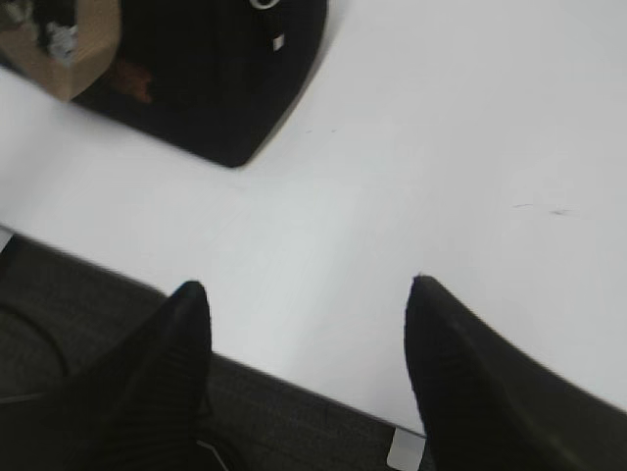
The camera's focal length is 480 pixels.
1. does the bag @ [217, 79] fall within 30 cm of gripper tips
yes
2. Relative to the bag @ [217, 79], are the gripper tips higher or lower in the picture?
lower
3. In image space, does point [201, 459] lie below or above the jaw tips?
below
